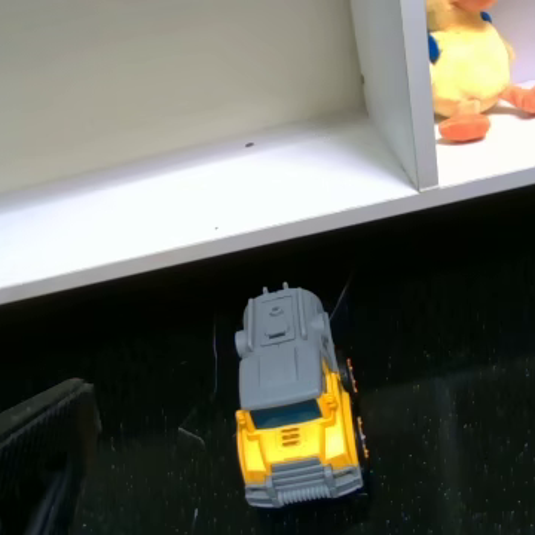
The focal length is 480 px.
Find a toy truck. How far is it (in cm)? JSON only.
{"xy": [302, 451], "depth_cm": 21.6}
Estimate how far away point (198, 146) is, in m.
0.458
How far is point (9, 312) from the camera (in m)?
0.470
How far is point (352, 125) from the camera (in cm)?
40.7
